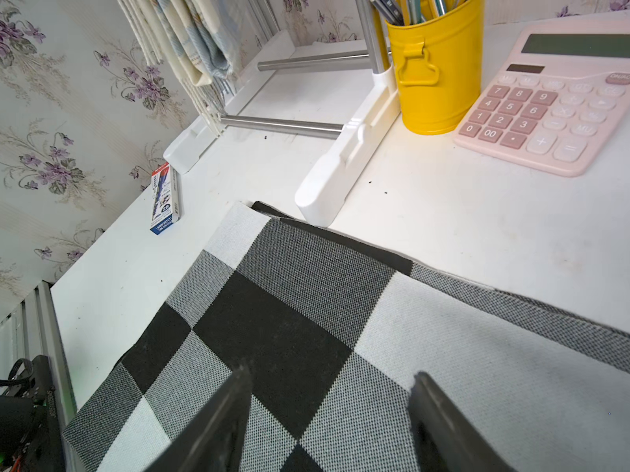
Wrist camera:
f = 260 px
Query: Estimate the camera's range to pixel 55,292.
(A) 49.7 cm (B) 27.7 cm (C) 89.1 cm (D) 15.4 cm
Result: A
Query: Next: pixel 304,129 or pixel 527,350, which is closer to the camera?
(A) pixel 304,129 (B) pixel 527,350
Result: B
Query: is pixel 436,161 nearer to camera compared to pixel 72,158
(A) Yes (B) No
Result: A
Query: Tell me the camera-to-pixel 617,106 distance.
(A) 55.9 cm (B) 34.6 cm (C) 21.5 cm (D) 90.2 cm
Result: C
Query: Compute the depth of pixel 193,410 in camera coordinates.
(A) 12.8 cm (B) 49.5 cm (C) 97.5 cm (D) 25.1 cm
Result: D
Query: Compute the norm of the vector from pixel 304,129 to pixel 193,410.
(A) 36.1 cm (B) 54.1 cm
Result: A
